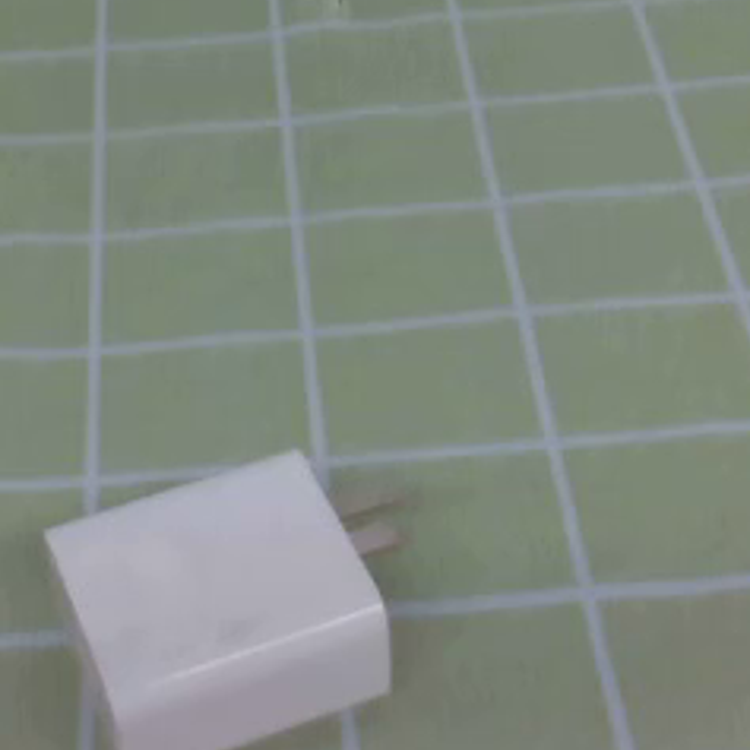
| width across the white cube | 52 millimeters |
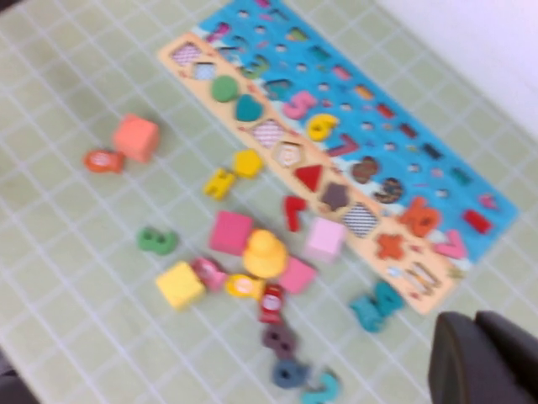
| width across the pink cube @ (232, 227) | 38 millimeters |
